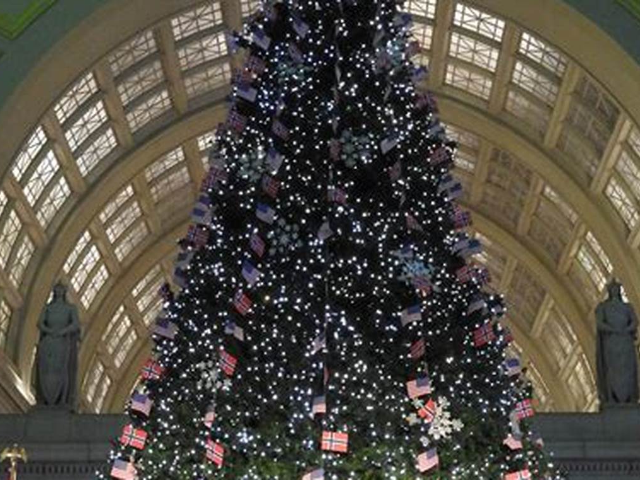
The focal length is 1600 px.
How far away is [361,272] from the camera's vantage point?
18323 mm

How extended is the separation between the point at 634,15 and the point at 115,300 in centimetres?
2316

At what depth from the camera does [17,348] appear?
138ft

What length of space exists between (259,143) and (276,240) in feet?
4.41

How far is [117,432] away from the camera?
91.4ft

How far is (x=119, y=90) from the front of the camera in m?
44.7

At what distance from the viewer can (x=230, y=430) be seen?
18.1m

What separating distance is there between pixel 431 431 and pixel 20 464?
35.7ft

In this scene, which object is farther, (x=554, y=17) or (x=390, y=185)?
(x=554, y=17)

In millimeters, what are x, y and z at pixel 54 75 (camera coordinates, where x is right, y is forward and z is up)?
(-5948, 35884, 3681)

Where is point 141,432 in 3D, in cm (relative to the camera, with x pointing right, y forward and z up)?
(-208, 1868, -225)

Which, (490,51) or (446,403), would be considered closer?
(446,403)

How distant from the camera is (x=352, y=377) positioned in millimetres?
18043

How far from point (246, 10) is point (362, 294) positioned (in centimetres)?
2796

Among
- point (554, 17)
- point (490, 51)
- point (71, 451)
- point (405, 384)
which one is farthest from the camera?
point (490, 51)

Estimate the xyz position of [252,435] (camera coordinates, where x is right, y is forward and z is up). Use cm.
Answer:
(-76, 1811, -221)

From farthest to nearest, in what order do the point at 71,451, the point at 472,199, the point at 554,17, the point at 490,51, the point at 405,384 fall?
the point at 472,199 → the point at 490,51 → the point at 554,17 → the point at 71,451 → the point at 405,384

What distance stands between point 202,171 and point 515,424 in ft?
113

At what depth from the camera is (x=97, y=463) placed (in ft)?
89.6

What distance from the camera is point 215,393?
60.1 ft

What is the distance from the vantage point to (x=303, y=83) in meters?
19.2

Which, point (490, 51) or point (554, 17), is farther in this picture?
point (490, 51)

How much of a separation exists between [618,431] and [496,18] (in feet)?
49.7
